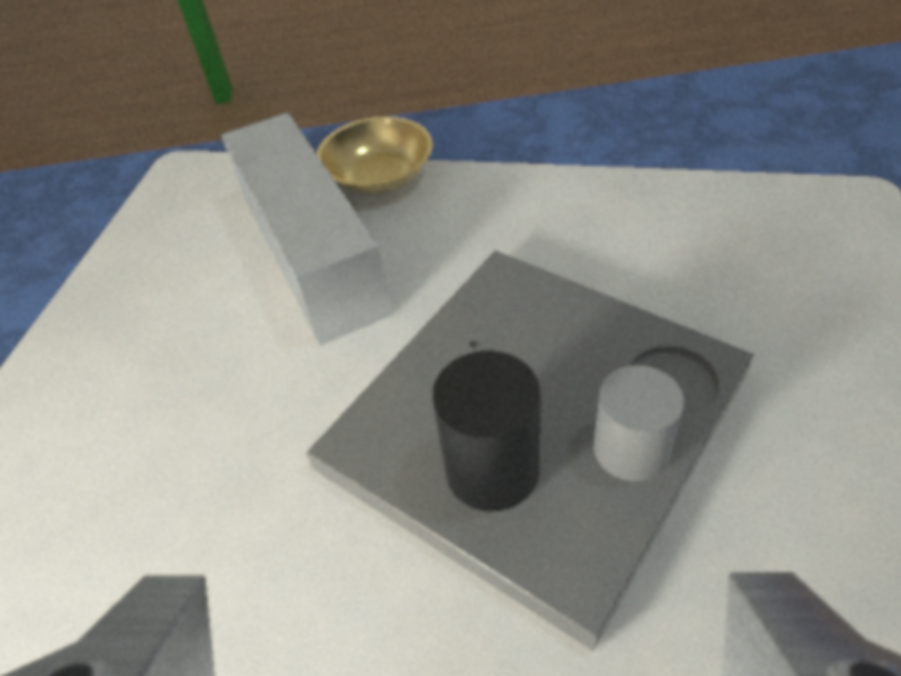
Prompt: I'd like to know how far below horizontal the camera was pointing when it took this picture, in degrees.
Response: 49 deg

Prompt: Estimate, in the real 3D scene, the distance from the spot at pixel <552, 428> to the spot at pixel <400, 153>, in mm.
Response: 274 mm

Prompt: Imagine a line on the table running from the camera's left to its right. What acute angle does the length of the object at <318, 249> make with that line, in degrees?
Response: 63 deg

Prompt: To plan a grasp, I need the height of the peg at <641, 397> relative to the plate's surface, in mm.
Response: 41 mm

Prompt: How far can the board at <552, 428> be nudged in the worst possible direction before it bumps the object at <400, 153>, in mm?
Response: 93 mm

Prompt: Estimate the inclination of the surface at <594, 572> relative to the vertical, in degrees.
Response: 90 deg

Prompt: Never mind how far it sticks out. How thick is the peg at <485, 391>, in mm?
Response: 45 mm

